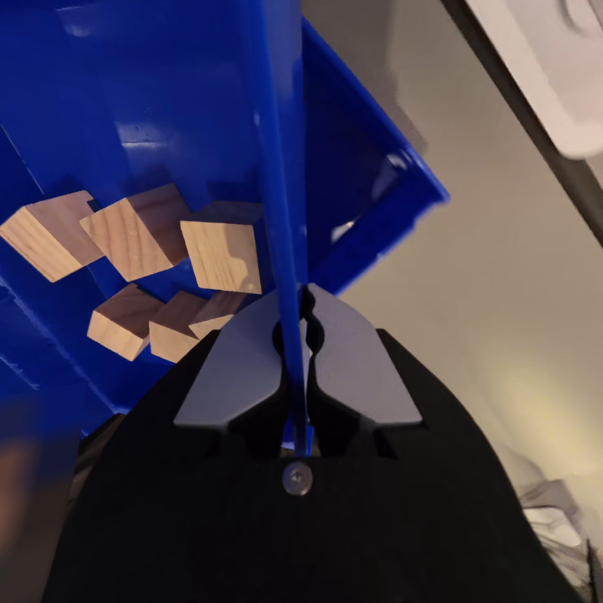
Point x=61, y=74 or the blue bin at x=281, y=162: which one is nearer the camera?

Looks like the blue bin at x=281, y=162.

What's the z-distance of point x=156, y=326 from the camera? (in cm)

Around 16.8 cm.

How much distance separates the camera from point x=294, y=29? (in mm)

72 mm, roughly.

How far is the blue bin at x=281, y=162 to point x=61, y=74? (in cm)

About 16.0 cm apart.

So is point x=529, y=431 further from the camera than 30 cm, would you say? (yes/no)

yes

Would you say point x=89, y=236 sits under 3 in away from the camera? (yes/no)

no

